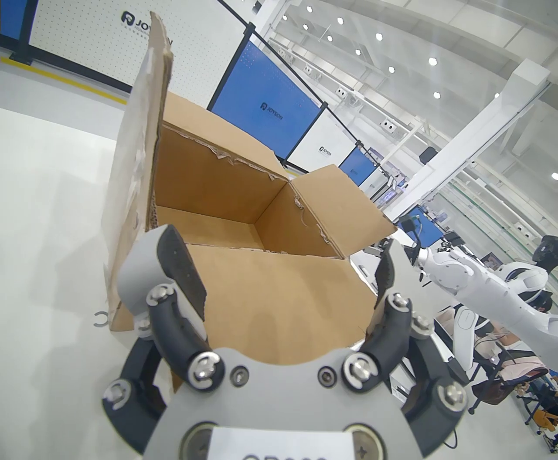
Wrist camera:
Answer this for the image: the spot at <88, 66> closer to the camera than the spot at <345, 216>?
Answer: no
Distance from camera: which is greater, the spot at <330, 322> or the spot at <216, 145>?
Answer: the spot at <216, 145>
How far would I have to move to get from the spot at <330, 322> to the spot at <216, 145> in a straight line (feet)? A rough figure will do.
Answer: 1ft
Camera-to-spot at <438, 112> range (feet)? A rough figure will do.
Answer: 17ft
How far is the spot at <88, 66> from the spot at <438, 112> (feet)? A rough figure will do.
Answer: 22ft
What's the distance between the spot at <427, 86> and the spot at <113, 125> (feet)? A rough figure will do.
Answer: 23ft
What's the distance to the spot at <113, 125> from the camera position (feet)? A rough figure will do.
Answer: 5ft
